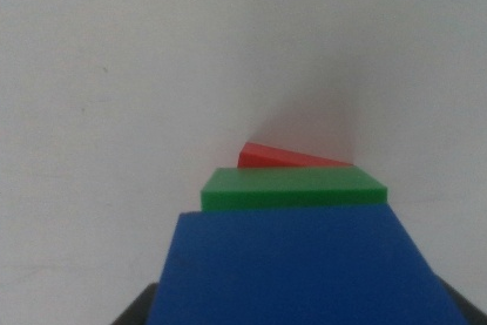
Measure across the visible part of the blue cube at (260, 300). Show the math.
Physical size ≈ 5.8 cm
Edges: (154, 300), (451, 300)
Size in pixels = 451 − 154 = 297 px
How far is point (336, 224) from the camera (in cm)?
15.5
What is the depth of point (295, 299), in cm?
11.6
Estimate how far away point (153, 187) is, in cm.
23.6
